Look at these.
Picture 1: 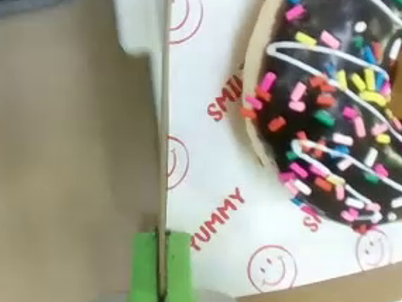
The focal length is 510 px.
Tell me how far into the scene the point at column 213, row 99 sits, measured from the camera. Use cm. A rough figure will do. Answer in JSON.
{"value_cm": 16}
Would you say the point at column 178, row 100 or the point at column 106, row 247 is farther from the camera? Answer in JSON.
{"value": "point at column 106, row 247"}
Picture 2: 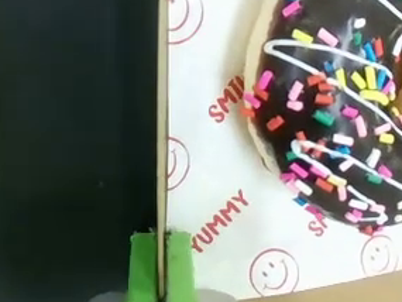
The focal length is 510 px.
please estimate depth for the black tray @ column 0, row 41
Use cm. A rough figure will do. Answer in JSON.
{"value_cm": 12}
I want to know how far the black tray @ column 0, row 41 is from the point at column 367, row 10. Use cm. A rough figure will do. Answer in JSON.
{"value_cm": 10}
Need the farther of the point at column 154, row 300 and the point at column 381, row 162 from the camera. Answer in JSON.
{"value": "point at column 381, row 162"}
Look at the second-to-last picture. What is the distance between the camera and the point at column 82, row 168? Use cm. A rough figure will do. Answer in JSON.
{"value_cm": 25}
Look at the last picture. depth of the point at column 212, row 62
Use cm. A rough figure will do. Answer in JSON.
{"value_cm": 14}
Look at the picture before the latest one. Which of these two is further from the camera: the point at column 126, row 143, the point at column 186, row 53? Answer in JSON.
{"value": "point at column 126, row 143"}
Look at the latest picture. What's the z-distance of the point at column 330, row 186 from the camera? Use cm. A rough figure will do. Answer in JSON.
{"value_cm": 14}
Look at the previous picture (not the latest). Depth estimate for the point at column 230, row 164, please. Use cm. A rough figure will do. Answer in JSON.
{"value_cm": 17}
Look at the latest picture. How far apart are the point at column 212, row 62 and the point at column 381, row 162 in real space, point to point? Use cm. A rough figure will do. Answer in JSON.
{"value_cm": 6}
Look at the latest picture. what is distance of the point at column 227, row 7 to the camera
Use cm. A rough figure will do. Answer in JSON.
{"value_cm": 14}
